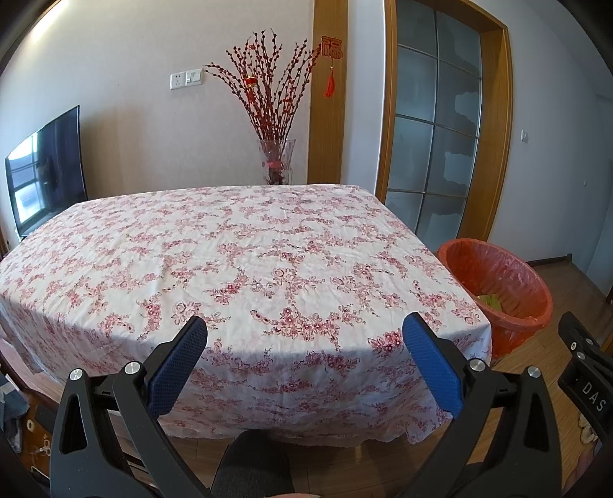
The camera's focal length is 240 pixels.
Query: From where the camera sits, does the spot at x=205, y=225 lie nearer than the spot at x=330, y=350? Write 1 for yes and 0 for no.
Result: 0
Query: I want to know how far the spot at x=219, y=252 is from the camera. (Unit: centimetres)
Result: 35.4 cm from the camera.
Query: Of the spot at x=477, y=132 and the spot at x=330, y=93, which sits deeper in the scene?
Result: The spot at x=477, y=132, by depth.
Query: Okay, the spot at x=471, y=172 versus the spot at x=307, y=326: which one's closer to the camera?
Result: The spot at x=307, y=326 is closer.
